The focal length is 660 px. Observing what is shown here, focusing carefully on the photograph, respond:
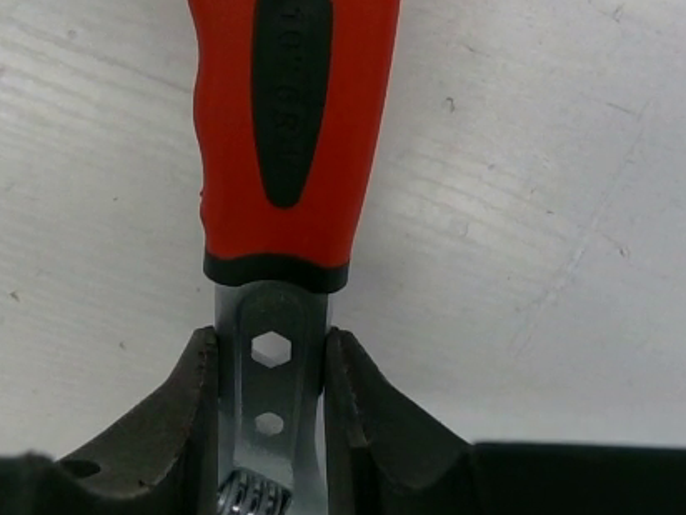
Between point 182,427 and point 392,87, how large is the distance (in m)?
0.094

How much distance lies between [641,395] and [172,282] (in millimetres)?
134

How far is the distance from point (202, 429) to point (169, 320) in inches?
3.29

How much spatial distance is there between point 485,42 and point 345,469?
101mm

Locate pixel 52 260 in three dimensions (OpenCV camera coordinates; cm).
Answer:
(-7.7, 0.1, 16.7)

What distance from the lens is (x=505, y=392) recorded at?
0.618ft

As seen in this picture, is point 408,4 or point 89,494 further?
point 408,4

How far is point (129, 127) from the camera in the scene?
0.504ft

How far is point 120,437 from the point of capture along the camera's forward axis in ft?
0.277

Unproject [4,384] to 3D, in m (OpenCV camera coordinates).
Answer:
(-0.098, 0.037, 0.182)

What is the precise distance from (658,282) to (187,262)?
12.2 centimetres

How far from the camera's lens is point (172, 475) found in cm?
7.3

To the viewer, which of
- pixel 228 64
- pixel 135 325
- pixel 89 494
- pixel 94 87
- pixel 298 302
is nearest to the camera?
pixel 89 494

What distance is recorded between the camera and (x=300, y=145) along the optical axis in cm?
11.3

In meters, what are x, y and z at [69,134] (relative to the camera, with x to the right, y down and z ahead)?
(-0.067, -0.030, 0.153)

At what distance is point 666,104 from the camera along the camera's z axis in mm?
157

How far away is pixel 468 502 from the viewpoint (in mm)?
43

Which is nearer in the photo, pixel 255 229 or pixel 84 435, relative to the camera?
pixel 255 229

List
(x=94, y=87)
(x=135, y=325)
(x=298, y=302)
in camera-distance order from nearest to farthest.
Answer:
(x=298, y=302)
(x=94, y=87)
(x=135, y=325)

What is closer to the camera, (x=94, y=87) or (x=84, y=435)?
(x=94, y=87)

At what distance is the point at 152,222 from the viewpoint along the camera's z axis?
164 mm

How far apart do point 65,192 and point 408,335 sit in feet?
0.319

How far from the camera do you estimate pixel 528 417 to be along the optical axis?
7.58 inches
